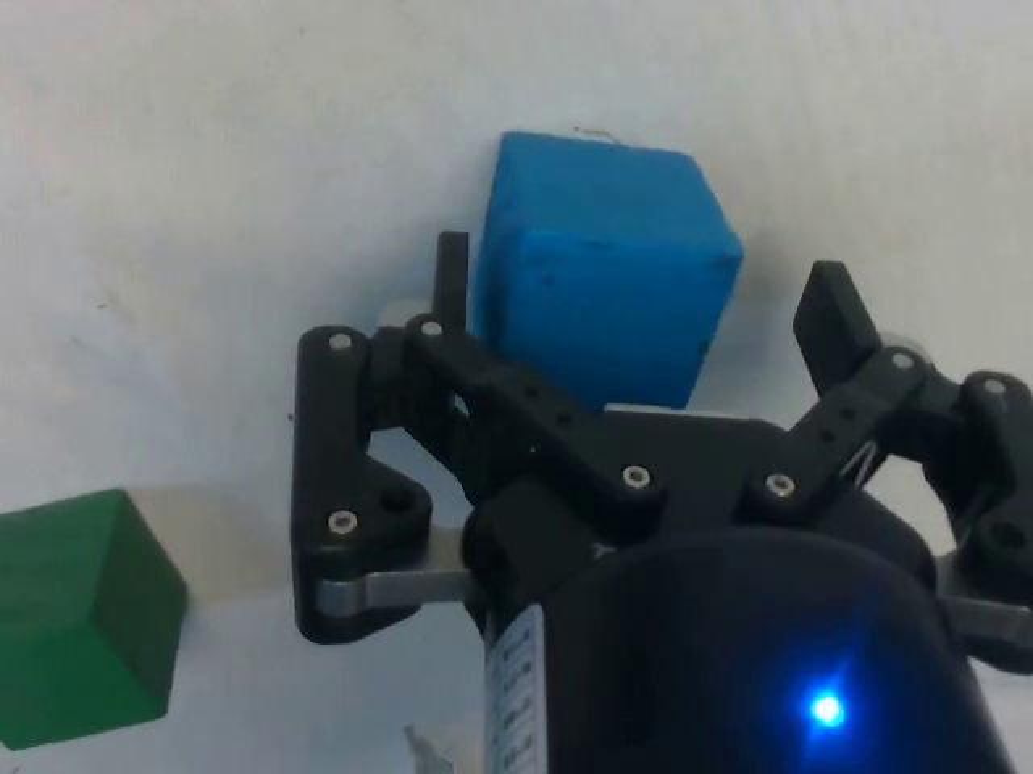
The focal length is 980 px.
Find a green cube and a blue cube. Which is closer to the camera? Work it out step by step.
Green cube: at (81, 621), depth ≈ 26.1 cm
Blue cube: at (606, 266), depth ≈ 20.8 cm
Comparison: 20.8 < 26.1
Answer: blue cube
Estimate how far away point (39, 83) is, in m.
0.22
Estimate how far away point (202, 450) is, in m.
0.29
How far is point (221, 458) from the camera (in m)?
0.29
